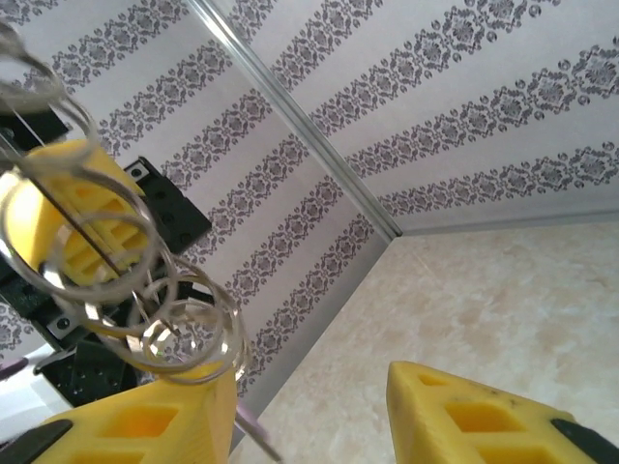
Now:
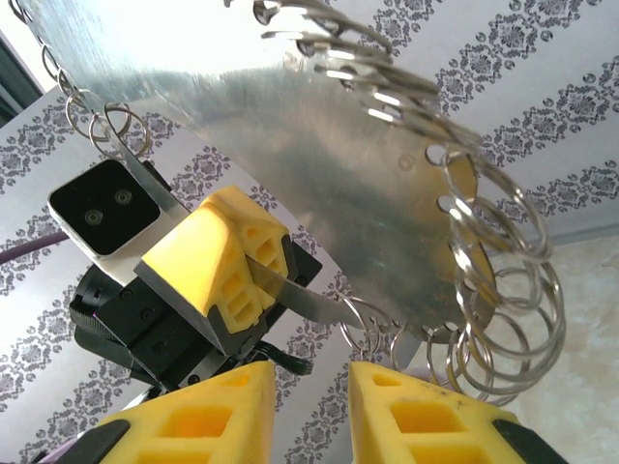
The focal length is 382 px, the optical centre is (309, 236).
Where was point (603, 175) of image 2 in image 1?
[518, 174]
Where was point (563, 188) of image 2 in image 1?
[484, 181]
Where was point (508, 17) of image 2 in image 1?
[462, 11]
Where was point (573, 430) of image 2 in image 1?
hidden
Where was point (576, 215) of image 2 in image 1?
[492, 206]
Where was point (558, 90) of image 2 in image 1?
[494, 89]
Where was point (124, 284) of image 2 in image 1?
hidden
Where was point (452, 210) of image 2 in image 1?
moved
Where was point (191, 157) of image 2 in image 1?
[132, 93]
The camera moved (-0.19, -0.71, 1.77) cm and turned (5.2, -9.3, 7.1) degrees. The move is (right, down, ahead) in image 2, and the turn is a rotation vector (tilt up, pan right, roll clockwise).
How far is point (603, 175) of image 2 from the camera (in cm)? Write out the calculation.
In image 1: (518, 174)
Lens distortion: small
Corrected for the turn = (518, 174) rotated by (-5.2, 9.3, -7.1) degrees = (595, 173)
Parallax in x = 595 - 603 = -8 px, too small to triangulate
Depth by eye ≈ 57.7 cm
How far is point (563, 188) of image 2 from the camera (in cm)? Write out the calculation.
In image 1: (484, 181)
Lens distortion: small
Corrected for the turn = (484, 181) rotated by (-5.2, 9.3, -7.1) degrees = (556, 186)
Parallax in x = 556 - 563 = -7 px, too small to triangulate
Depth by eye ≈ 63.9 cm
